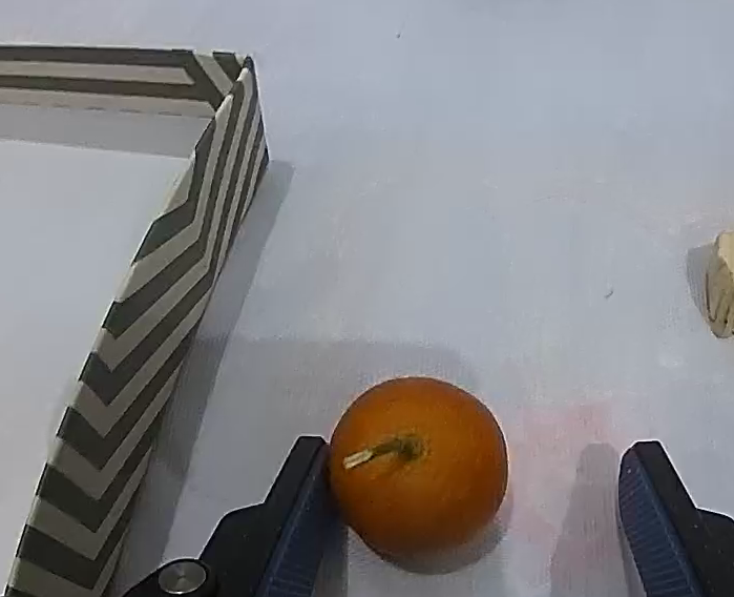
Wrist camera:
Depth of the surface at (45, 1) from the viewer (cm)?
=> approx. 23.9 cm
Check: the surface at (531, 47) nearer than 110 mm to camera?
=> no
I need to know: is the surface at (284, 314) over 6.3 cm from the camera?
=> yes
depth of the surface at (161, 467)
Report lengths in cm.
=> approx. 12.8 cm
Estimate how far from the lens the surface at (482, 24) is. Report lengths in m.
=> approx. 0.211 m
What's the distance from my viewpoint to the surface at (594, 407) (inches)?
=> approx. 5.2 in
